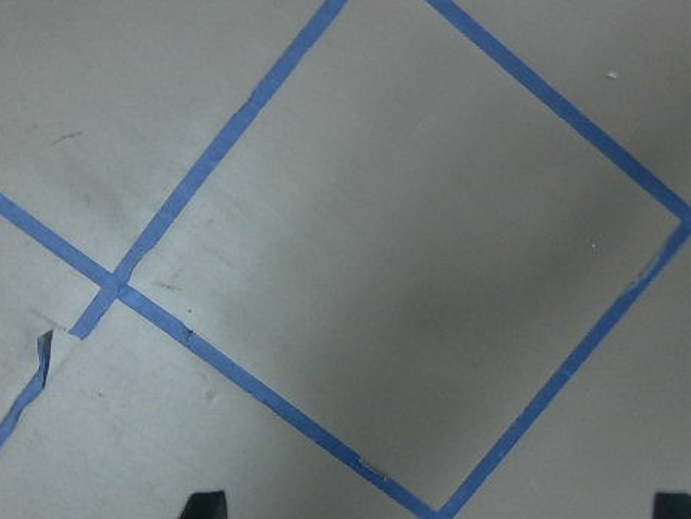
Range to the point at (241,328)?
approximately 415 millimeters
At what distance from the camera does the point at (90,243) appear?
approximately 410 millimeters
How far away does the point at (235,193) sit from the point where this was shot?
approximately 405 millimeters
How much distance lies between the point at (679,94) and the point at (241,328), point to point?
approximately 292 millimeters
